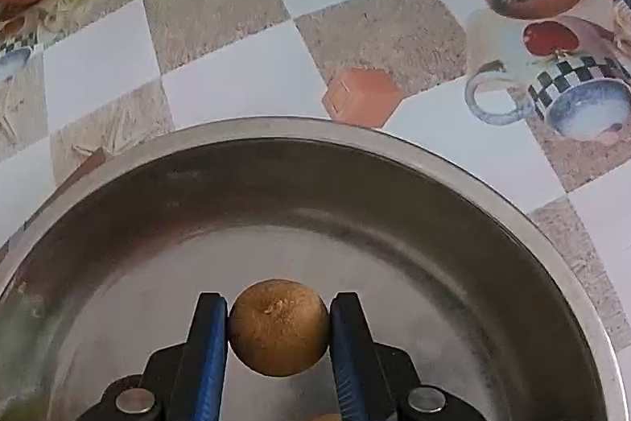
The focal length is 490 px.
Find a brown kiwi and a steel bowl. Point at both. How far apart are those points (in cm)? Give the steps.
Brown kiwi: at (276, 316), depth ≈ 11.1 cm
Steel bowl: at (223, 207), depth ≈ 18.0 cm
Gap across the image ≈ 2.9 cm
Depth gap = 18.0 − 11.1 = 6.9 cm
Distance = √(gap across the image² + depth gap²) = √(2.9² + 6.9²) = 7.5 cm
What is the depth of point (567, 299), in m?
0.118
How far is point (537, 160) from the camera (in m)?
0.167
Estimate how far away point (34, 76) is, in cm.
25.1
